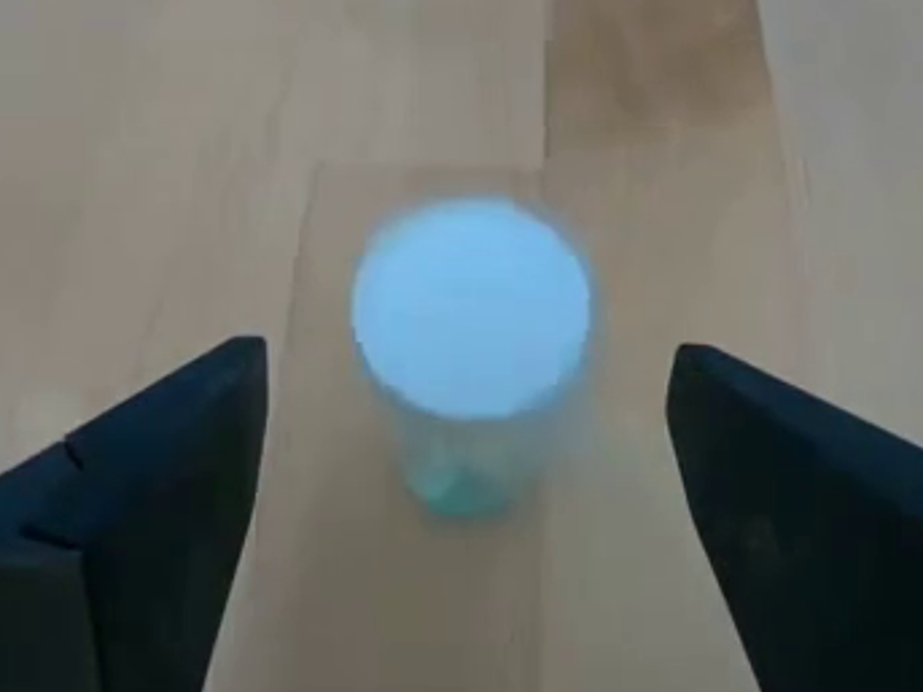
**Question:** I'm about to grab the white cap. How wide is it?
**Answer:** 26 millimetres

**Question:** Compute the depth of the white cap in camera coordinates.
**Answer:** 97 millimetres

